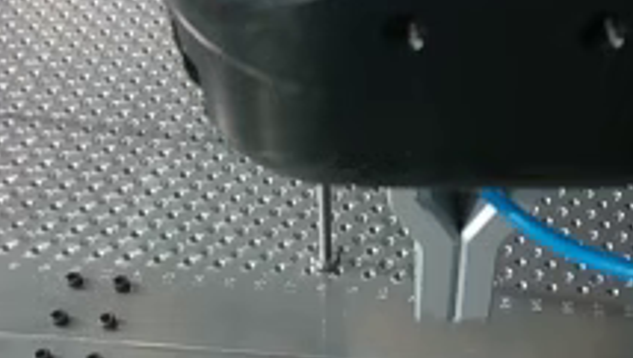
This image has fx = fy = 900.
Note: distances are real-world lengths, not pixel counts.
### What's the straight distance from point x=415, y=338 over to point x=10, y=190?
306 millimetres.

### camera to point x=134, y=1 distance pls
815 millimetres.

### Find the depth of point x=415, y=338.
550 millimetres.

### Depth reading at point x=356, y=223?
622 millimetres.

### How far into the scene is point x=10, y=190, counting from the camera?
650 millimetres.

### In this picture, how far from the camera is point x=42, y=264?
600 millimetres.

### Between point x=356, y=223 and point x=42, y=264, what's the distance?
208 millimetres.

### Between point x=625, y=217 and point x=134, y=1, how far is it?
460 millimetres.

